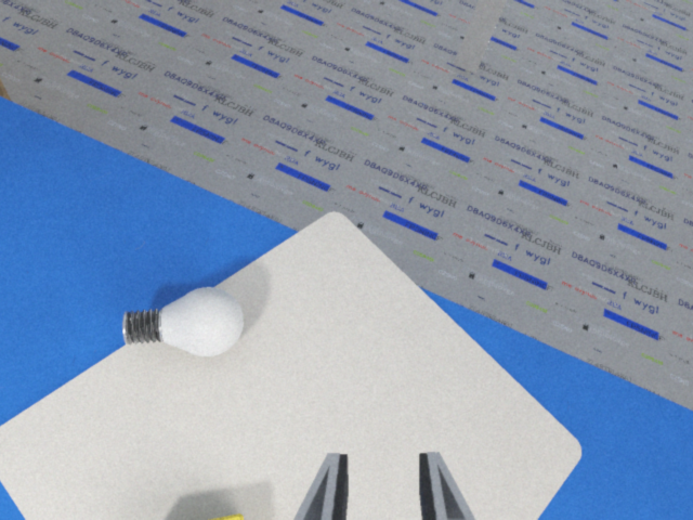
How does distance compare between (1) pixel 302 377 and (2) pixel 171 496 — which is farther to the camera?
(1) pixel 302 377

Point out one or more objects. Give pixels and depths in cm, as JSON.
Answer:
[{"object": "bulb", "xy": [190, 323], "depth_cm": 38.5}]

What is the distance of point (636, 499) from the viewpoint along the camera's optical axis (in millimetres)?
410

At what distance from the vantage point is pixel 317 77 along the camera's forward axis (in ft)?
6.543

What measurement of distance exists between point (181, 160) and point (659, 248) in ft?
5.412

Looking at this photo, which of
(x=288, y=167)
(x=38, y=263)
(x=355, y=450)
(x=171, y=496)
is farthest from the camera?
(x=288, y=167)

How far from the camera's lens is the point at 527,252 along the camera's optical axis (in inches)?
67.08

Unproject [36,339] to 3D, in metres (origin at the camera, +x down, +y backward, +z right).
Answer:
(0.060, -0.414, -0.233)

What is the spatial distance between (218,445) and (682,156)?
231.3cm

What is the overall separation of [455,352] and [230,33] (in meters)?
1.931

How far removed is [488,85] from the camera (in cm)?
212.9

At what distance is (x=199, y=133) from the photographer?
5.787ft

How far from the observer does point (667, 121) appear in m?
2.188

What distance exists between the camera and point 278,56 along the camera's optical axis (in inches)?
79.57

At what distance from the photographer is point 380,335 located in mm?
453

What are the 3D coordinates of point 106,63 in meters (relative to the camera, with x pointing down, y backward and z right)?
(-0.673, -1.868, -0.817)

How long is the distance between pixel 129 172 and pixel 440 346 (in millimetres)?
327

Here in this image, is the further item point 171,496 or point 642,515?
point 642,515
